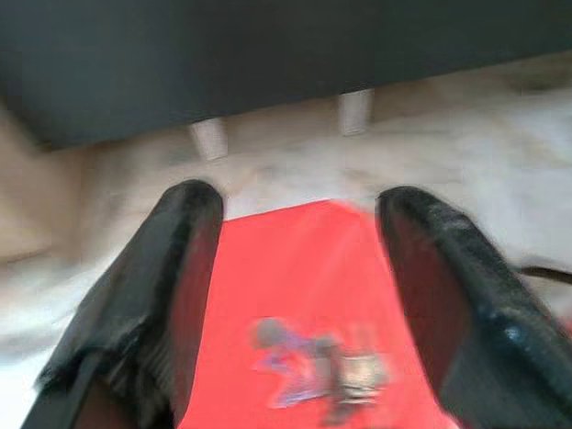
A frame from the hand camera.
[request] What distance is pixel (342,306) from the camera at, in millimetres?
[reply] 356 millimetres
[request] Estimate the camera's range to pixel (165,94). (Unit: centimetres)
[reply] 80.6 centimetres
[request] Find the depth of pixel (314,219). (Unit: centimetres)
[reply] 43.0 centimetres
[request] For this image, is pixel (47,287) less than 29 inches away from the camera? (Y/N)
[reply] N
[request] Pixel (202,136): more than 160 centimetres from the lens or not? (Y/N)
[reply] N
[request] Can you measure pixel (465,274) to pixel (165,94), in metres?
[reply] 0.846 metres
